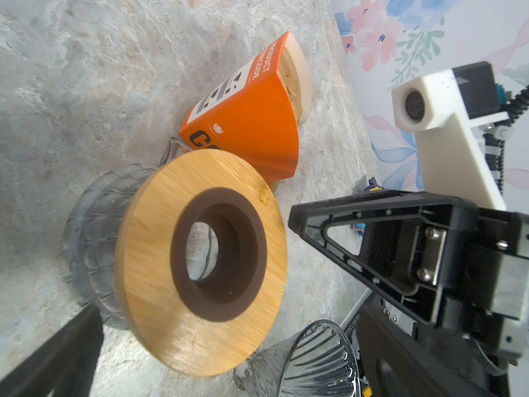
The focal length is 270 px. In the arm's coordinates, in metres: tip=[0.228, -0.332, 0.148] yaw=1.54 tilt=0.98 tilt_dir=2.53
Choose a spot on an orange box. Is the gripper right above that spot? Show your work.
Orange box: pixel (250, 120)
Where the gripper would land: (187, 307)
Offset right in the image ≈ 0.066 m
Offset up in the image ≈ 0.115 m
Image right, in the arm's axes = (cos(yaw), sin(yaw)) = (cos(1.54), sin(1.54)) = (0.031, 1.000)
Image up, in the arm's axes = (-sin(yaw), cos(yaw)) = (-1.000, 0.031)
Move = offset right × image right + offset up × image up = 0.066 × (0.031, 1.000) + 0.115 × (-1.000, 0.031) = (-0.113, 0.070) m
Goal = tip + move = (0.228, -0.332) + (-0.113, 0.070) = (0.115, -0.262) m
Length of the move = √((-0.113)² + 0.070²) = 0.133 m
Lined up (within 0.02 m)? 0.133 ≥ 0.02, so no
